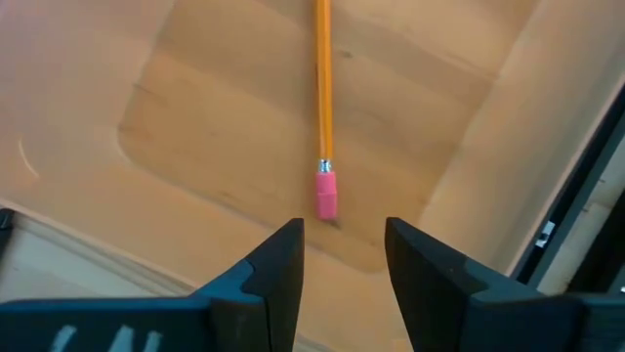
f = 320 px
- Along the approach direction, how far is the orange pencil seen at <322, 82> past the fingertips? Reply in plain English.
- Still 7.2 cm.
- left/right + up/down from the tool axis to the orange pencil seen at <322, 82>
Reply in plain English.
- Roughly 0.9 cm left and 4.4 cm up.
